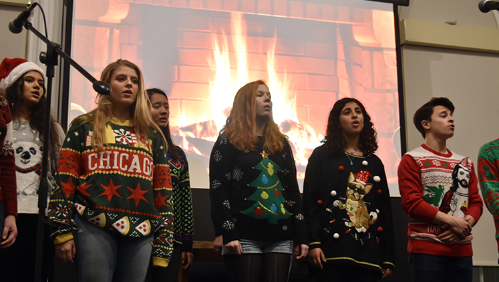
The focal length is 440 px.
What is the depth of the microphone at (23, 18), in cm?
168.0
